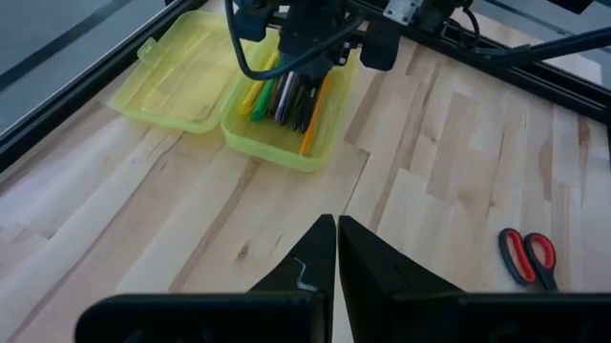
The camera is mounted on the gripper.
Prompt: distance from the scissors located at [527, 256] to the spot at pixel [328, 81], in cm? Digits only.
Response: 35.8

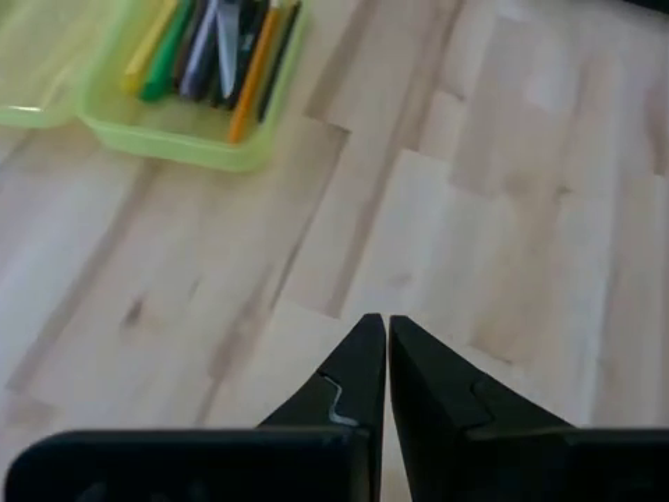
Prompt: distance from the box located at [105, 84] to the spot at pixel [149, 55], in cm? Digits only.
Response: 4.4

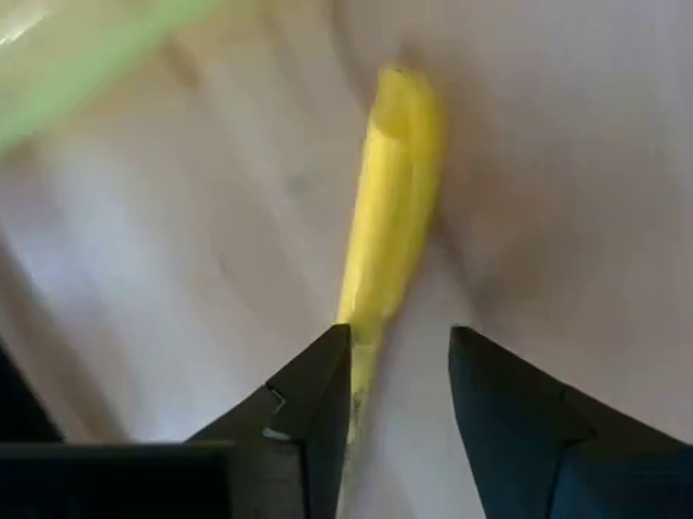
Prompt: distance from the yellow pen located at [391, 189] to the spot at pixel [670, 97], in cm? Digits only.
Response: 5.8

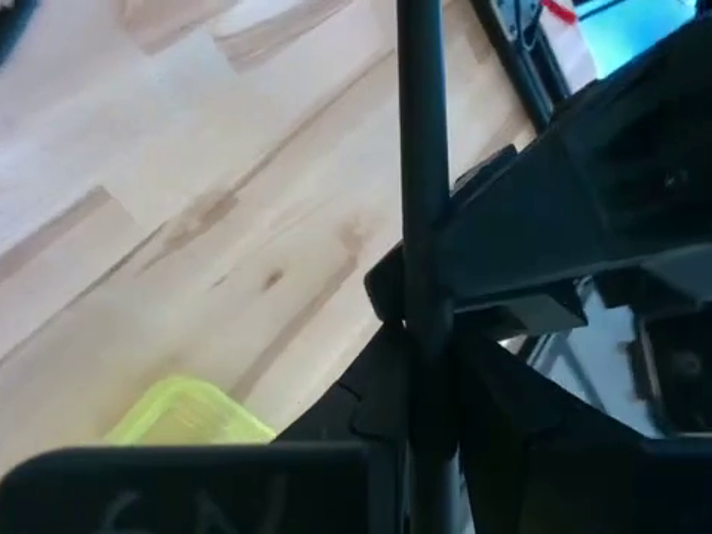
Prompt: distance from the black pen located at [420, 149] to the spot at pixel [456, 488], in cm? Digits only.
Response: 6.7

